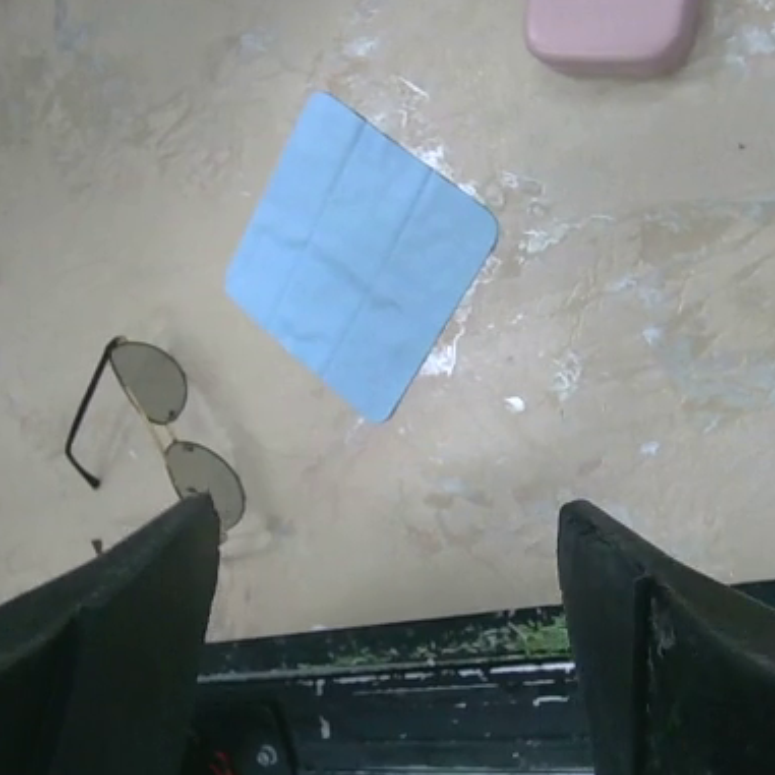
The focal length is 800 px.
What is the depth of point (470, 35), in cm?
38.8
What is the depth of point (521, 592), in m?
0.43
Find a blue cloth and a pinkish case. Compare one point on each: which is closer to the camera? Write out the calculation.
Blue cloth: pixel (363, 249), depth ≈ 44.1 cm
Pinkish case: pixel (613, 1), depth ≈ 33.6 cm
Comparison: 33.6 < 44.1
Answer: pinkish case
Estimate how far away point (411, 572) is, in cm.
46.5
